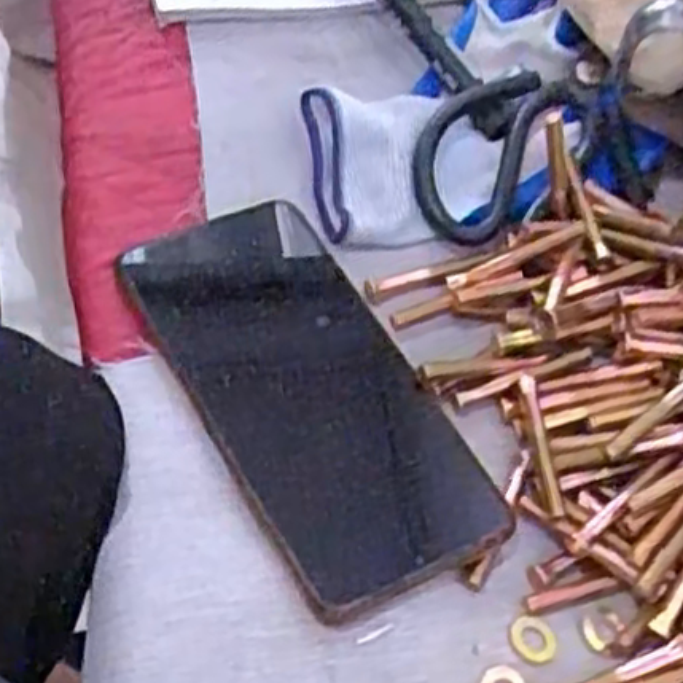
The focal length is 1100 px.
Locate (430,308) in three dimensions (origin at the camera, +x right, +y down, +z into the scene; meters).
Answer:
(0.035, -0.013, 0.429)

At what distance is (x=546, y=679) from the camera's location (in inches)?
13.91

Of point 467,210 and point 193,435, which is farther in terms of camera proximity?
point 467,210

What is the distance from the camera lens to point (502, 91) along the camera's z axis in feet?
1.57

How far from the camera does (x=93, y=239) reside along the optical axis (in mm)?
435

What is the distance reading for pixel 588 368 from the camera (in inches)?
16.21

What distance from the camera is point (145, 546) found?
36.3 cm

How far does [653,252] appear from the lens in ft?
1.40

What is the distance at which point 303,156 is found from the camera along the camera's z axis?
454 millimetres

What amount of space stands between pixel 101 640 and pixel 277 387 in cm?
10.6

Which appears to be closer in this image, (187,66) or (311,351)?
(311,351)

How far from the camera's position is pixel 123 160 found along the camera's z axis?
46.1 centimetres

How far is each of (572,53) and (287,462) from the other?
0.778 ft

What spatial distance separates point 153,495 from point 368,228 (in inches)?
5.63

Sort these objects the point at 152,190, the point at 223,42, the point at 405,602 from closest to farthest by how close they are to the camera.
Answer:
the point at 405,602 < the point at 152,190 < the point at 223,42

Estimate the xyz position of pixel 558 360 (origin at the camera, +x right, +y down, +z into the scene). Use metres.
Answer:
(0.081, 0.007, 0.413)

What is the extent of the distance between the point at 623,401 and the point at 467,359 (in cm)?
6.0

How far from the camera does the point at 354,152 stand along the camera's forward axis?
452mm

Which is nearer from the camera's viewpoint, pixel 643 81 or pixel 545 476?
pixel 545 476

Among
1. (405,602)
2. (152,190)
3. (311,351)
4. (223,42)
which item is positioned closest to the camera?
(405,602)

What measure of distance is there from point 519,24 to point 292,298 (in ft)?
0.63

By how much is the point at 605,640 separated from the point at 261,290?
6.84 inches

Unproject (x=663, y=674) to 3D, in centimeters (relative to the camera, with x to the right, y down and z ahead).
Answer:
(10.3, 10.7, 34.7)
